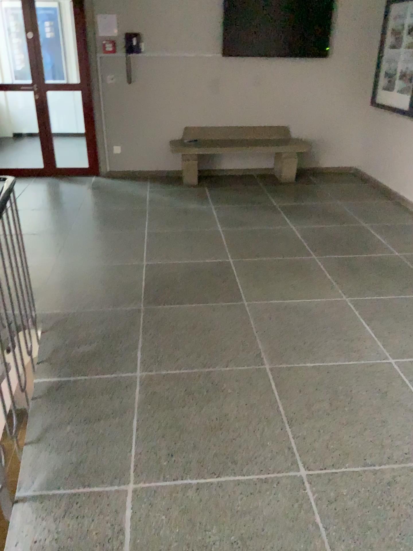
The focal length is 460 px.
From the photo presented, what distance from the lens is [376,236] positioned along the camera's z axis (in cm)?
411

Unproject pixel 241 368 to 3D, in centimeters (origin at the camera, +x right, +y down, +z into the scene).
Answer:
(19, 52, 243)

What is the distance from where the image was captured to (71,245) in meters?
3.87

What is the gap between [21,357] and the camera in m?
1.97

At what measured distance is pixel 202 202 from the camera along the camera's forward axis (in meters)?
4.93

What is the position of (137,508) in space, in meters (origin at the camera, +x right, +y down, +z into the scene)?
(-0.25, 0.88, 1.69)

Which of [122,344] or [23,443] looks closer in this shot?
[23,443]

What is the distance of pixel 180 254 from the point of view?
148 inches

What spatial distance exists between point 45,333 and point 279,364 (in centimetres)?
139

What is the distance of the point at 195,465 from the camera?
1.86 meters

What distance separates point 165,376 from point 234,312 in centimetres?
76

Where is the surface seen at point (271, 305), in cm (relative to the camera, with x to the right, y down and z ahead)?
(43, 24, 303)

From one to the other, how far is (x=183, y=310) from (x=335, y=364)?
3.32 ft

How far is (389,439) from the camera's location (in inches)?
78.5

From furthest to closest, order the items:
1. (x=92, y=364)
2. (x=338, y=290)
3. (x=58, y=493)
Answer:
(x=338, y=290) > (x=92, y=364) > (x=58, y=493)

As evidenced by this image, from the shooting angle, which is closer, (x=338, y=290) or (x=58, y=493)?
(x=58, y=493)

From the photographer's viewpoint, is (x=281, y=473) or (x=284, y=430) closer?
(x=281, y=473)

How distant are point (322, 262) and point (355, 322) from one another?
2.86ft

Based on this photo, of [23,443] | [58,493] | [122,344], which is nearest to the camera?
[58,493]

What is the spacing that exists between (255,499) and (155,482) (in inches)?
15.5

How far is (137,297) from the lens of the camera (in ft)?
10.2

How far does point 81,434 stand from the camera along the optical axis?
2004mm

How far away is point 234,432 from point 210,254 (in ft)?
6.34
